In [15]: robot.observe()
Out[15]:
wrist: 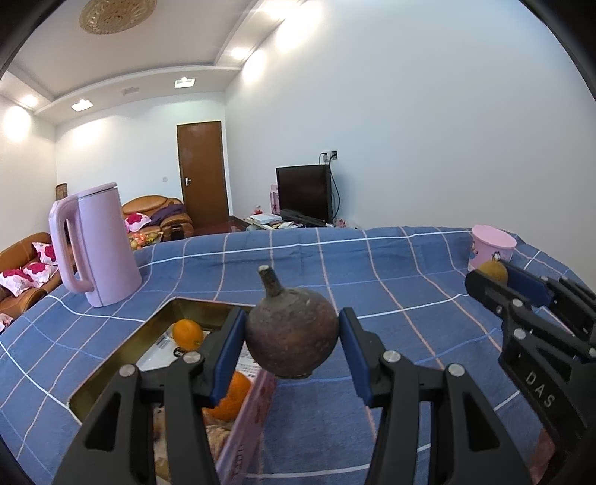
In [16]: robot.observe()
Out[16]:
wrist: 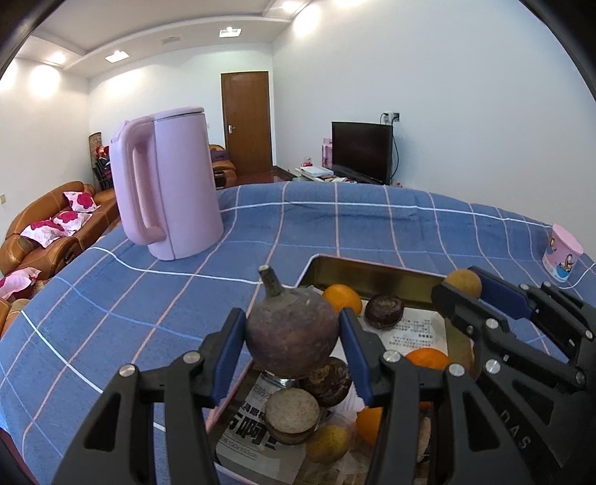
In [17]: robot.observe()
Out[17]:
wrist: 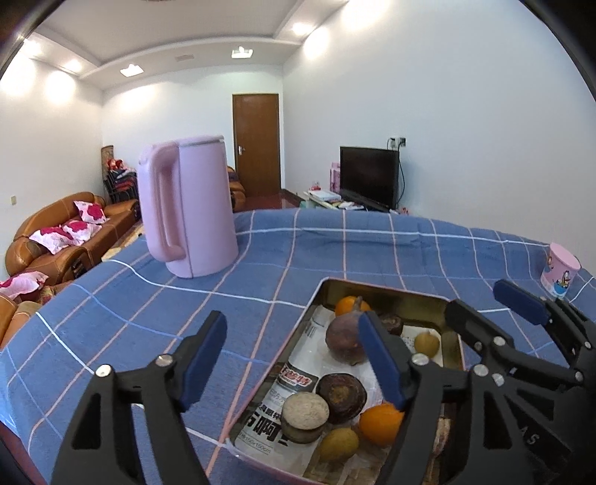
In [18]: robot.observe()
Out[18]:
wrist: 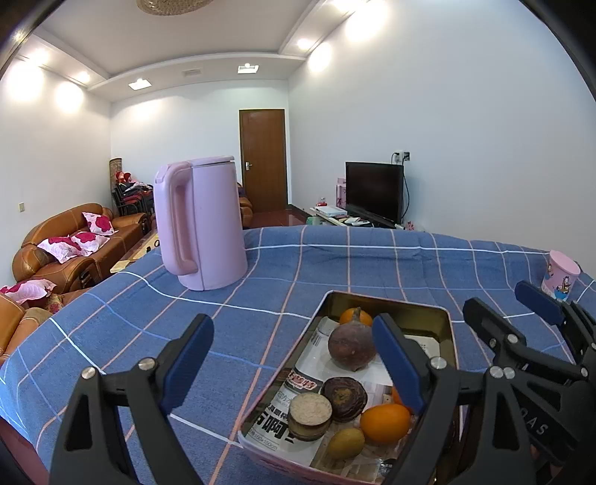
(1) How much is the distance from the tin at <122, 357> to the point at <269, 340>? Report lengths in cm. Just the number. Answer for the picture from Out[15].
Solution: 18.8
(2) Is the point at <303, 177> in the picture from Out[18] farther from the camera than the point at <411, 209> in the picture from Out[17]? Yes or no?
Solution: Yes
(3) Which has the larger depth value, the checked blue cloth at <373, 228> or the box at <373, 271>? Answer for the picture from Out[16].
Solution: checked blue cloth
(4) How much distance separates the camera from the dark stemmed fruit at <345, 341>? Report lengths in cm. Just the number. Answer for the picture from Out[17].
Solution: 17.8
